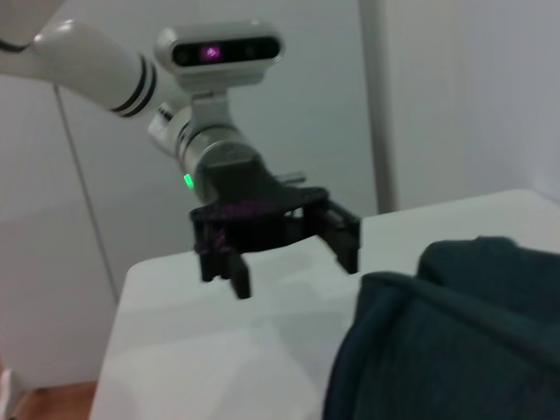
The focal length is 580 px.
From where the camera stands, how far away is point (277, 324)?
59.6 cm

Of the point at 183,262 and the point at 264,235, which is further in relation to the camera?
the point at 183,262

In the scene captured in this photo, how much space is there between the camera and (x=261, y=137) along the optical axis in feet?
3.85

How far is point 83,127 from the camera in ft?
4.10

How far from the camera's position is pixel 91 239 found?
135.7cm

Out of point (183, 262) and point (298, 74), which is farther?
point (298, 74)

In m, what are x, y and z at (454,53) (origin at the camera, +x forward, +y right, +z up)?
(0.863, 0.256, 0.230)

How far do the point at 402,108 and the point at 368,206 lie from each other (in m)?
0.24

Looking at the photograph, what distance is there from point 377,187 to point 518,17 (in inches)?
24.04

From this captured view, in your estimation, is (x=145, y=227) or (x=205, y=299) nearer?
(x=205, y=299)

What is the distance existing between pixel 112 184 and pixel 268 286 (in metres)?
0.74

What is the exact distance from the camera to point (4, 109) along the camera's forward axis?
1227 mm

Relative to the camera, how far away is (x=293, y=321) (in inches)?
23.56

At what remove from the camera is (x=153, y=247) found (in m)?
1.37

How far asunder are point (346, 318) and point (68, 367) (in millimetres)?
1143

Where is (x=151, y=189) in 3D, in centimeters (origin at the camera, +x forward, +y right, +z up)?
(131.0, -28.6, 4.6)

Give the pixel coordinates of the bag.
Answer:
(459, 345)

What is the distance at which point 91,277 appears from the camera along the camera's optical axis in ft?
4.60
